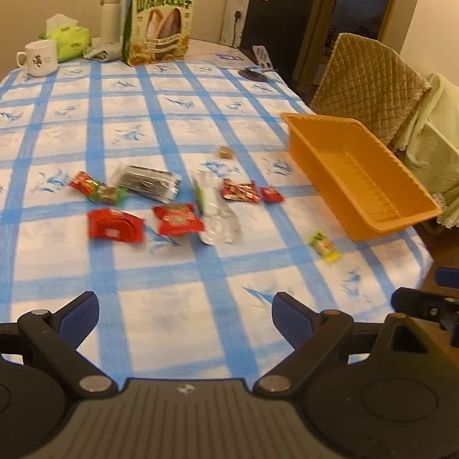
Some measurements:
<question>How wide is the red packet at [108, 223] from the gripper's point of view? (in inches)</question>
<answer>1.3 inches</answer>
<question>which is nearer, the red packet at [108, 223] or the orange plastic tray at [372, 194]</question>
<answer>The red packet</answer>
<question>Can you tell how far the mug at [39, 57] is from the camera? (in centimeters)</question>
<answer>61.7 centimeters</answer>
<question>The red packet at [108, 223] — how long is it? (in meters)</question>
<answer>0.065 meters</answer>
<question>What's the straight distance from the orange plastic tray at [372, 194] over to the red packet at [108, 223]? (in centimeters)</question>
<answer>46.1 centimeters</answer>
